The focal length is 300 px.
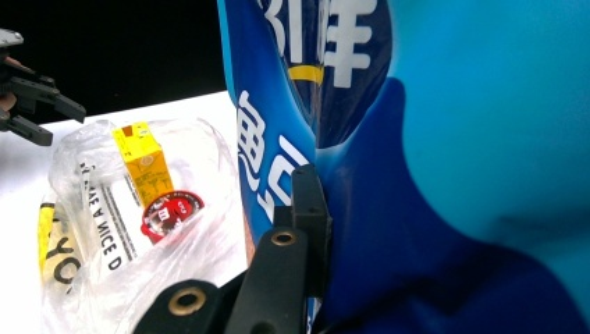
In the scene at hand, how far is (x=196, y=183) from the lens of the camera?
45.0 cm

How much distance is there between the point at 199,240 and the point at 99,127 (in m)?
0.311

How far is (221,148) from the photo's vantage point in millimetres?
343

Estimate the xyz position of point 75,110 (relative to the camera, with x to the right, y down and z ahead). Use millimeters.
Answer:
(-302, -78, 414)

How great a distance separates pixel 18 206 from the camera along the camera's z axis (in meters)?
0.399

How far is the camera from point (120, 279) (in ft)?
0.920

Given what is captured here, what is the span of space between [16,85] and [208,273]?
35.5 cm

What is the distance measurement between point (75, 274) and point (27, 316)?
74 mm

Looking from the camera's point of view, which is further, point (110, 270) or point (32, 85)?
point (32, 85)

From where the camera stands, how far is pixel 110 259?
356 millimetres

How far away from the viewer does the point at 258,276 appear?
0.189 ft

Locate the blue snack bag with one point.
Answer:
[451,173]

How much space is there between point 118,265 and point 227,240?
5.47 inches

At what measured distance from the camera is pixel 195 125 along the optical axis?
1.359 feet

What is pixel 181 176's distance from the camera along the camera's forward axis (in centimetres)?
45.9

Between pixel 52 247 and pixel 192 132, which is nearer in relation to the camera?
pixel 52 247

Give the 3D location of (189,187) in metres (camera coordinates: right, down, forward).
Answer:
(-0.153, 0.030, 0.443)
